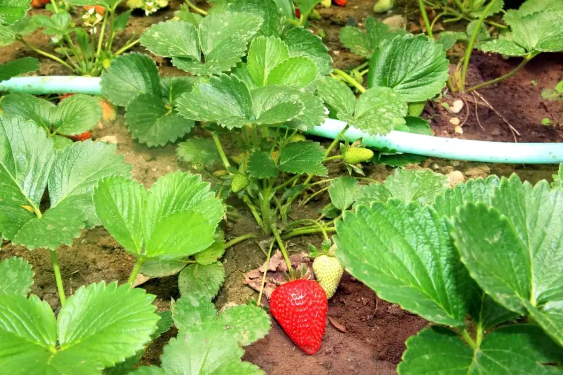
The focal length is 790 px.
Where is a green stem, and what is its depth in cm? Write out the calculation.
Location: (503, 76)
Opposite edges: (465, 92), (535, 55)
Apparent size = √((535 - 465)² + (92 - 55)²) = 79 px
Real size ≈ 6.0 cm
Distance = focal length · real size / apparent size = 790 · 6.0 / 79 = 60.0 cm
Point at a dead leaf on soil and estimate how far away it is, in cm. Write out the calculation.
Location: (276, 272)
Opposite edges: (246, 284), (309, 258)
Apparent size = √((309 - 246)² + (284 - 258)²) = 68 px
Real size ≈ 4.4 cm
Distance = focal length · real size / apparent size = 790 · 4.4 / 68 = 51.1 cm
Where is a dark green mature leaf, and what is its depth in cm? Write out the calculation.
Location: (406, 259)
Opposite edges: (344, 213), (467, 307)
Apparent size = √((467 - 344)² + (307 - 213)²) = 155 px
Real size ≈ 7.4 cm
Distance = focal length · real size / apparent size = 790 · 7.4 / 155 = 37.7 cm
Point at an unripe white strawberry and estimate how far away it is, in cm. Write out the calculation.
Location: (327, 273)
Opposite edges: (323, 254), (331, 297)
Apparent size = √((331 - 323)² + (297 - 254)²) = 44 px
Real size ≈ 2.7 cm
Distance = focal length · real size / apparent size = 790 · 2.7 / 44 = 48.5 cm
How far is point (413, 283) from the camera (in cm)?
37.5
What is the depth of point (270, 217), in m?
0.533
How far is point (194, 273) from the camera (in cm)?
48.9
